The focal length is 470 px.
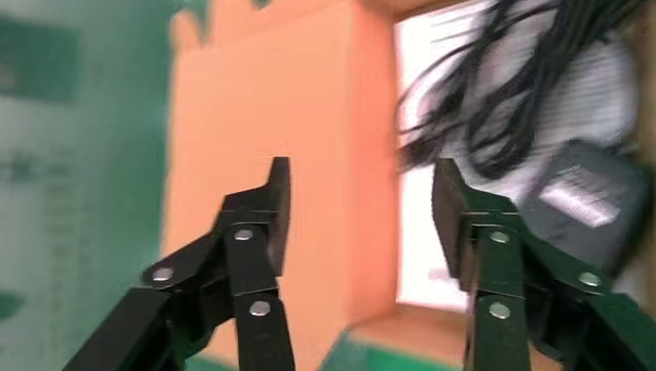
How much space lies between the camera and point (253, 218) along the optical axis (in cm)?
12.8

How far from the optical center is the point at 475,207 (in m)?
0.132

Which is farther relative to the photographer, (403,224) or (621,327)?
(403,224)

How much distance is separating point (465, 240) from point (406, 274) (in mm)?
221

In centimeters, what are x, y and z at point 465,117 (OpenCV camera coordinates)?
(8.9, -4.4, 30.3)

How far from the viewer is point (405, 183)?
34.5cm

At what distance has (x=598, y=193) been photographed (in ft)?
0.736

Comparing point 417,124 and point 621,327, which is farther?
point 417,124

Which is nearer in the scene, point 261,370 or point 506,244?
point 261,370

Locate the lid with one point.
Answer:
[277,137]

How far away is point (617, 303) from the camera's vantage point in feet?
0.324

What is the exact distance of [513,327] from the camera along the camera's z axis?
91 mm

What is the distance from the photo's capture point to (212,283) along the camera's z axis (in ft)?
0.377

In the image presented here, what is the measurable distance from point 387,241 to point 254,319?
0.846 feet

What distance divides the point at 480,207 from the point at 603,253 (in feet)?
0.414

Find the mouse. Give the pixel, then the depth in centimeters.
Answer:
(585, 202), 22.8 centimeters

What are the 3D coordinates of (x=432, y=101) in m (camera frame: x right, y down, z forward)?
(0.073, -0.059, 0.325)

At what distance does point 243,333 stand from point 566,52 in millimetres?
225

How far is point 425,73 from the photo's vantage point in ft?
1.082
